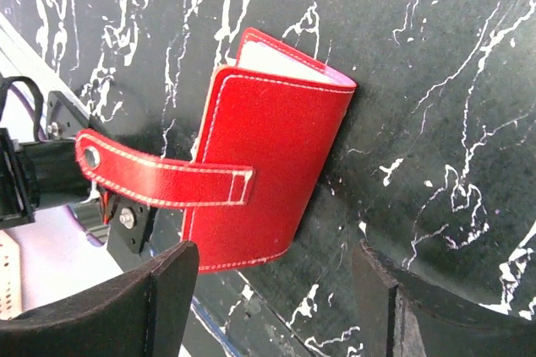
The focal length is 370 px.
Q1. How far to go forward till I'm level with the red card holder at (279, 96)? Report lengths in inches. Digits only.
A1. 1.9

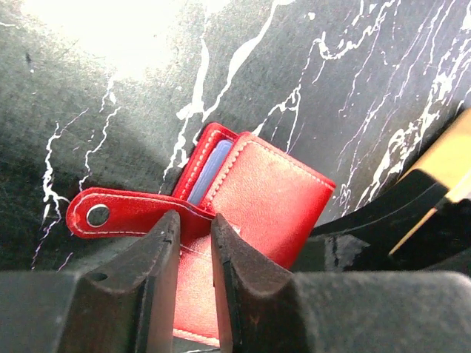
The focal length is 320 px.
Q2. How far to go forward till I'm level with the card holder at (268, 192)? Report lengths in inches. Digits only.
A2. 0.5

